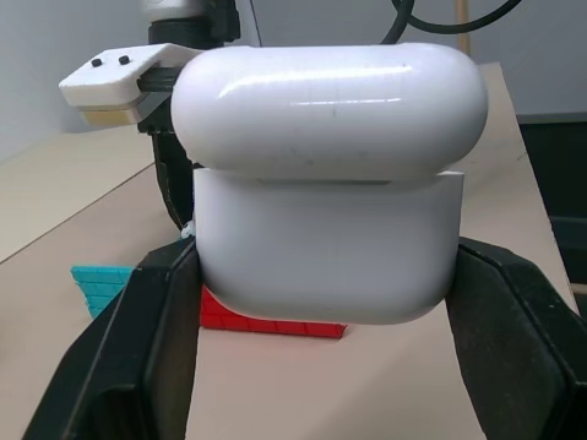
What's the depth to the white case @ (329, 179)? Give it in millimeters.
Approximately 79mm
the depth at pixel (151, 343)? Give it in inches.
Approximately 2.5in
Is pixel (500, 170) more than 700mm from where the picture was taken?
Nope
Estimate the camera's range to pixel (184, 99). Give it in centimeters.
Approximately 7.5cm
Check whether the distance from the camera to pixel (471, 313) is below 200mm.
Yep
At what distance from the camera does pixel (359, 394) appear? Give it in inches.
Approximately 6.5in
